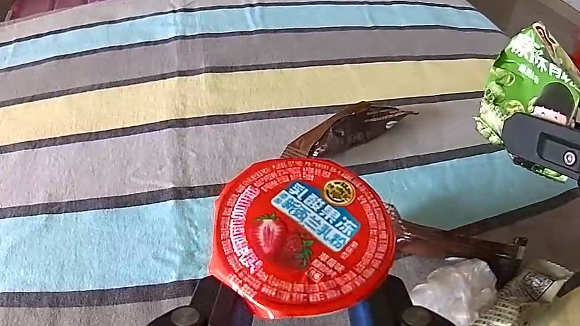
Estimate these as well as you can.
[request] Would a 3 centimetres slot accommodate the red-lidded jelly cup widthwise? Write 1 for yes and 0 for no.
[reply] 0
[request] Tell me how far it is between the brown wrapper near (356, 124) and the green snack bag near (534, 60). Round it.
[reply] 10 centimetres
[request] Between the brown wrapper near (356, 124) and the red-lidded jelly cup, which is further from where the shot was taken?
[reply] The brown wrapper, I'd say.
